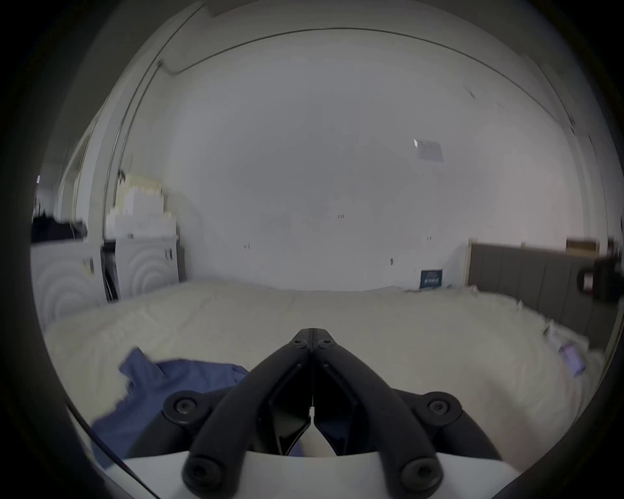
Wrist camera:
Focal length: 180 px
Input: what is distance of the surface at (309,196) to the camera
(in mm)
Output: approximately 1150 mm
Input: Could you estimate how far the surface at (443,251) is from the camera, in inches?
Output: approximately 41.8 in
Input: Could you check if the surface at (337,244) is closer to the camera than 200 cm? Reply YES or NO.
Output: YES
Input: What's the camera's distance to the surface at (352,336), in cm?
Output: approximately 55.1 cm
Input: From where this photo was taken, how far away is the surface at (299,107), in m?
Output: approximately 1.103 m
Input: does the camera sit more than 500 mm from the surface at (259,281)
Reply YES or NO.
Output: YES
